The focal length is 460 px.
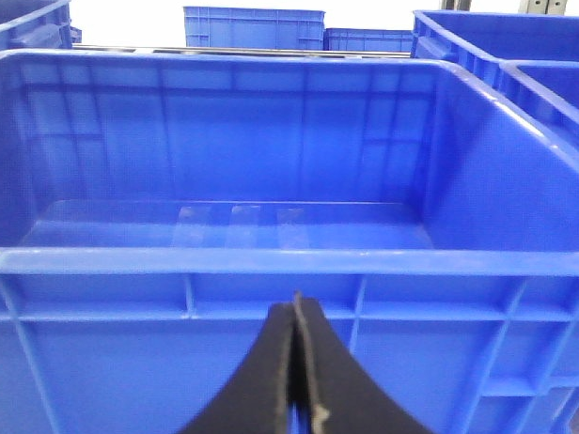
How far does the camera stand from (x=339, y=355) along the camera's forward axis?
0.284ft

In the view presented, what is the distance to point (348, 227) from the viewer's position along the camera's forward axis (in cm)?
48.2

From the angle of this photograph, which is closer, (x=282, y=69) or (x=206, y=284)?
(x=206, y=284)

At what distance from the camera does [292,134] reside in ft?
1.548

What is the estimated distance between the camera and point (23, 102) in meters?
0.433

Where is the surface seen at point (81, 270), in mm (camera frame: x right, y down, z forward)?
(-75, 19, 168)

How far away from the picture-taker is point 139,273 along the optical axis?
0.582ft

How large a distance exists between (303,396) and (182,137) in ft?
1.339

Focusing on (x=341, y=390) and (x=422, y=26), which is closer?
(x=341, y=390)

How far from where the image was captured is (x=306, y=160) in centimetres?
48.9

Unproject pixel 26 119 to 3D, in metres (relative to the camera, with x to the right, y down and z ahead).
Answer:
(-0.250, -0.092, 0.440)

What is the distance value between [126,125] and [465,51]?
37.6cm

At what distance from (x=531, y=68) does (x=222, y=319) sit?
1.360 feet

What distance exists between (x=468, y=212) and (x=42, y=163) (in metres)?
0.409

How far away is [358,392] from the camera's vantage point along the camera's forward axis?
7.5 centimetres

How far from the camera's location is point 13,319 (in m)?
0.183

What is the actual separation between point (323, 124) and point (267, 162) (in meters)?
0.071

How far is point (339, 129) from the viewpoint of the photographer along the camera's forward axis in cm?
47.2

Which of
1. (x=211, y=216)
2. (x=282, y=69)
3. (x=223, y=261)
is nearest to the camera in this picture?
(x=223, y=261)

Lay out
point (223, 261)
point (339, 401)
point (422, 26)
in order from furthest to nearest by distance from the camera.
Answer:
point (422, 26), point (223, 261), point (339, 401)

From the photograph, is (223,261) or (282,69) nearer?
(223,261)

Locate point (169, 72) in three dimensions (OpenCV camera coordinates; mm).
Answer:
(-112, -135, 432)

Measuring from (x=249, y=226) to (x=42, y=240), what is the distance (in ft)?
0.645
